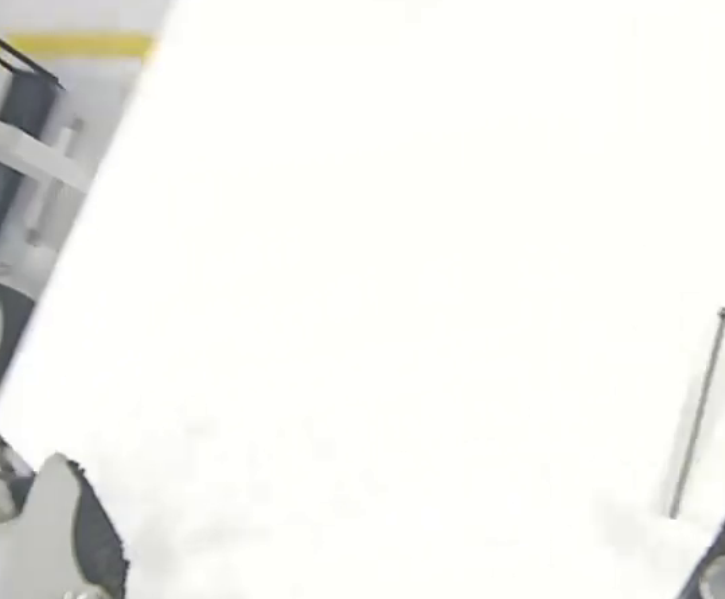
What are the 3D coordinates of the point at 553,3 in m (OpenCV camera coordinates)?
(0.126, -0.184, 0.417)

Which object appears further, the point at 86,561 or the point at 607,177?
the point at 607,177

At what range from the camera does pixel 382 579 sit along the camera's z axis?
34.6cm

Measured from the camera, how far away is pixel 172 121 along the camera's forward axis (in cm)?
66.5

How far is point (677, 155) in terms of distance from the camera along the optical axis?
32.3 centimetres

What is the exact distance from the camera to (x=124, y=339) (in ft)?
1.95

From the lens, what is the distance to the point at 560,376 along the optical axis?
0.32 meters

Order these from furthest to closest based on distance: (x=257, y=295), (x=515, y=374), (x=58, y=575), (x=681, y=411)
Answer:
(x=257, y=295) → (x=515, y=374) → (x=681, y=411) → (x=58, y=575)

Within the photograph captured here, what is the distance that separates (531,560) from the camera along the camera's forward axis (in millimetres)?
293

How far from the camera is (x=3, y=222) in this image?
7.747 ft

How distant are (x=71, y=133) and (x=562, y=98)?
2.44 m

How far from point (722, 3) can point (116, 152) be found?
1.912 feet

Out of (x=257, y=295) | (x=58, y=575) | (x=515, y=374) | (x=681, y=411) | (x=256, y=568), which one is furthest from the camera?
(x=257, y=295)

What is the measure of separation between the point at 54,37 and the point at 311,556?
2876mm

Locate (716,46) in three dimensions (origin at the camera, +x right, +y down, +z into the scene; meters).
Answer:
(0.191, -0.132, 0.330)

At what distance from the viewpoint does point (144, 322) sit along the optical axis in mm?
584

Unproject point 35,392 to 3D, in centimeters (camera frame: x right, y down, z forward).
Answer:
(-33.5, 10.5, 66.4)

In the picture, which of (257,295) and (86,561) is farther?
(257,295)

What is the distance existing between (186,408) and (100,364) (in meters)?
0.14

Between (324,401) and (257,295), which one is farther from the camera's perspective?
(257,295)

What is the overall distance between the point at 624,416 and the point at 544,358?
0.190 feet

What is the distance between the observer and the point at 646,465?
0.903ft

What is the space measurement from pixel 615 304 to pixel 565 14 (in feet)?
0.66
